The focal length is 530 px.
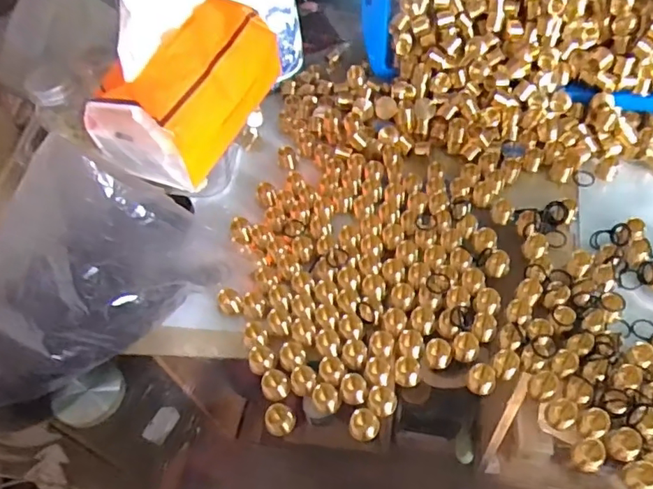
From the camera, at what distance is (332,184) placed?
1.656 feet

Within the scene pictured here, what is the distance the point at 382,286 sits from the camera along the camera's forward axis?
0.437 meters

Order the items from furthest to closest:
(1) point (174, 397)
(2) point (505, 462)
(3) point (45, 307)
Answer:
1. (1) point (174, 397)
2. (2) point (505, 462)
3. (3) point (45, 307)

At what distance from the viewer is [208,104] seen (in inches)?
16.93

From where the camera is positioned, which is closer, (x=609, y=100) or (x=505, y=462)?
(x=609, y=100)

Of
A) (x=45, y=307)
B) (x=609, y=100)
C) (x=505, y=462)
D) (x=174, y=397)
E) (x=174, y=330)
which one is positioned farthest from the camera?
(x=174, y=397)

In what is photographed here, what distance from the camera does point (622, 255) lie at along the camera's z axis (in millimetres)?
422

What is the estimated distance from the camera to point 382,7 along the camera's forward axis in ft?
1.750

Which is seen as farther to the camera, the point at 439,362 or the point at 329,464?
the point at 329,464

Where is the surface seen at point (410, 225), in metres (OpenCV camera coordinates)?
(0.075, -0.016, 0.467)

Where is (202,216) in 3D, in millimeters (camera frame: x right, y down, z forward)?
(-117, -26, 523)

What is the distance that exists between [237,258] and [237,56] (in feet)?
0.542

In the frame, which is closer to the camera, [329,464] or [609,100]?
[609,100]

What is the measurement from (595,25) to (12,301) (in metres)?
0.542

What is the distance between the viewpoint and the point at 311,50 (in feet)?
2.048

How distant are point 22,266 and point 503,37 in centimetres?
46.7

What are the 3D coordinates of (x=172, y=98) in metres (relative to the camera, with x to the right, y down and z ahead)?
(-0.112, -0.106, 0.408)

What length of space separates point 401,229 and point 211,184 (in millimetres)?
192

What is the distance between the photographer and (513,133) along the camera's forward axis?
1.682 ft

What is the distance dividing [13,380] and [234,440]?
48.6 cm

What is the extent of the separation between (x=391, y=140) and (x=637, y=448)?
33.5cm

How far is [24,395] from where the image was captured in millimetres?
417

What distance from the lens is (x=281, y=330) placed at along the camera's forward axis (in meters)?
0.429
